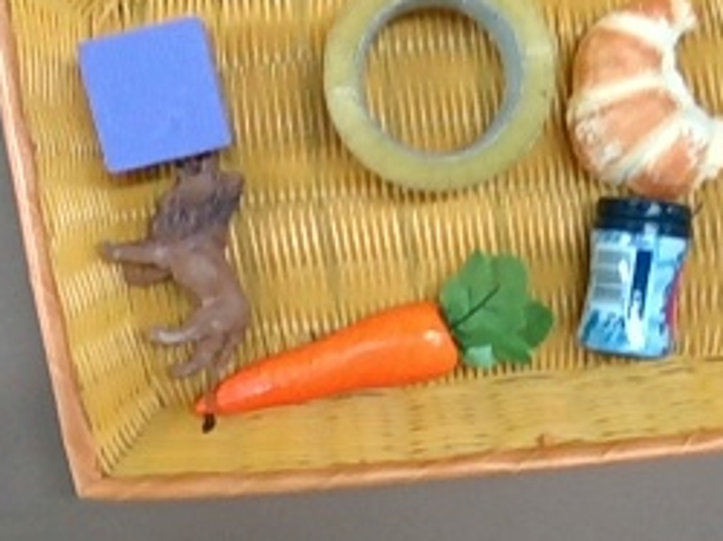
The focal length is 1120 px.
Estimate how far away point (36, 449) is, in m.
0.60
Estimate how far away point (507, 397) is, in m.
0.58
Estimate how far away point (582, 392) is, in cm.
57.7
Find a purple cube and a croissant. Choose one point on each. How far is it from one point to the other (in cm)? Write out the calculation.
Purple cube: at (151, 85), depth: about 52.2 cm
Croissant: at (640, 134), depth: about 54.1 cm
Gap in the image plane: about 23.4 cm
Depth gap = 54.1 - 52.2 = 1.9 cm
Distance = sqrt(gap in the image plane^2 + depth gap^2) = sqrt(23.4^2 + 1.9^2) = 23.5 cm
